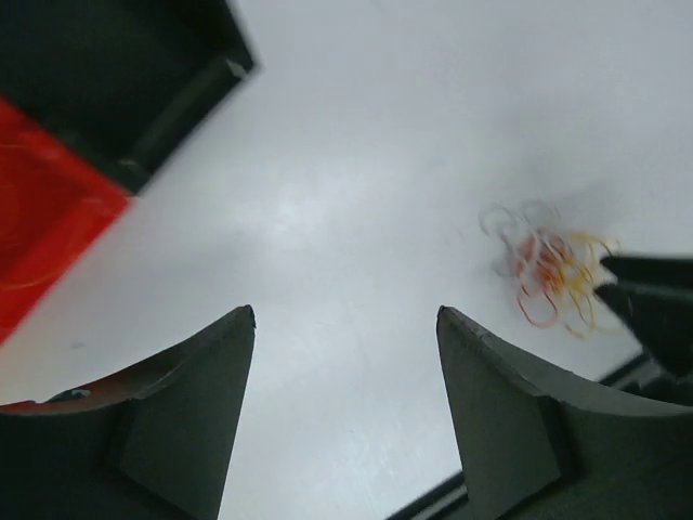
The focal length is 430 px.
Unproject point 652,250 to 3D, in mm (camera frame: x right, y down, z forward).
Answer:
(362, -19, 503)

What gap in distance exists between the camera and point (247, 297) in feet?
1.075

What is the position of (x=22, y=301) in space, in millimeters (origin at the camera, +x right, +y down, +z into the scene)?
(-190, 20, 243)

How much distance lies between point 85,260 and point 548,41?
0.442m

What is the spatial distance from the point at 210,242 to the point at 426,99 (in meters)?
0.216

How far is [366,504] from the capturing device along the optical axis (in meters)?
0.396

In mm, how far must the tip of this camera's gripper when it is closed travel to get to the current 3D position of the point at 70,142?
168

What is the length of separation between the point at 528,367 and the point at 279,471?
0.324 metres

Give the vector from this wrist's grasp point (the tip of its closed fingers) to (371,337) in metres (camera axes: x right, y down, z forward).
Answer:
(0.021, 0.045, 0.224)

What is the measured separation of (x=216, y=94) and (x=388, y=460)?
0.342 meters

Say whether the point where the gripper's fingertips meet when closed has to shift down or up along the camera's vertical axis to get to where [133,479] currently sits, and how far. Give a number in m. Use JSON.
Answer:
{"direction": "down", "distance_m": 0.017}

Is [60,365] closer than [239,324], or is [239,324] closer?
[239,324]

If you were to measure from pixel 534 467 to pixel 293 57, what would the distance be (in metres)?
0.318

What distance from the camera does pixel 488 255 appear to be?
411 mm

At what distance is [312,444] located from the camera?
0.366 m

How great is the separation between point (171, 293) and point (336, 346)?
13.9cm

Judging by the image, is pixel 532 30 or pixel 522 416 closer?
pixel 522 416

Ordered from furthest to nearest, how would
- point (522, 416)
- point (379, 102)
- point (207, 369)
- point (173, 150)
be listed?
point (379, 102)
point (173, 150)
point (207, 369)
point (522, 416)

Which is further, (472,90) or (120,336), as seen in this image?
(472,90)

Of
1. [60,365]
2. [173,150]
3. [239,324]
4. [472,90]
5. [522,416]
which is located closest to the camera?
[522,416]

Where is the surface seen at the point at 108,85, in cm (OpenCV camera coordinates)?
(-15.6, -11.8, 27.2)

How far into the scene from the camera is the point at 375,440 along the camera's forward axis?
15.36 inches

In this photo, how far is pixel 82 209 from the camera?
0.243 m

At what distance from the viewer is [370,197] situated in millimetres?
355

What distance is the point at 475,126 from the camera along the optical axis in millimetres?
385

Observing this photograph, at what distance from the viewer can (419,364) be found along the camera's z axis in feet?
1.303

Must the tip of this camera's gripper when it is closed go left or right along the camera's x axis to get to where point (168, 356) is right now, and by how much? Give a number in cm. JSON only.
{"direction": "left", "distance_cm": 4.0}
